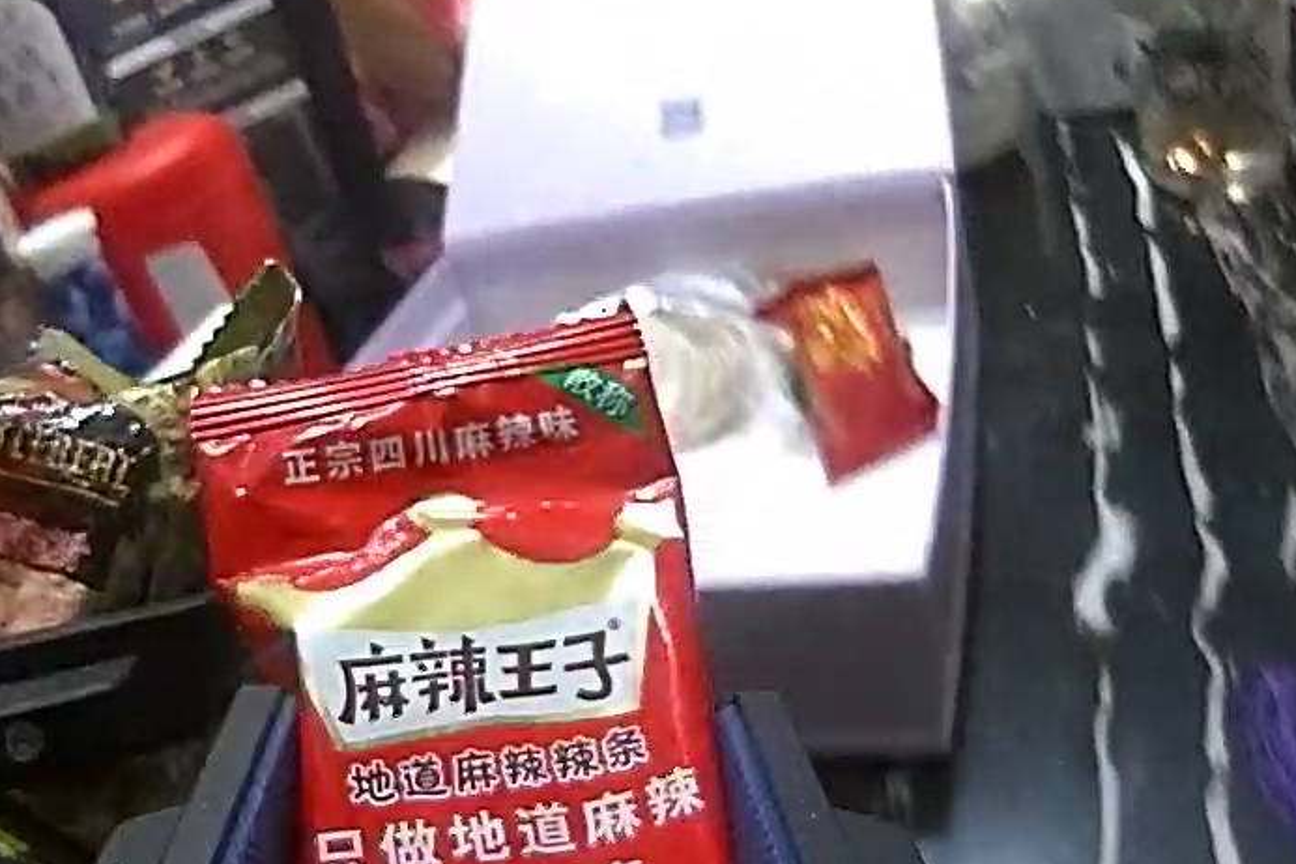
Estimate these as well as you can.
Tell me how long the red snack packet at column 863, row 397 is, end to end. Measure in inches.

Probably 2.6 in.

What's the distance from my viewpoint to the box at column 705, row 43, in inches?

Around 18.6 in.

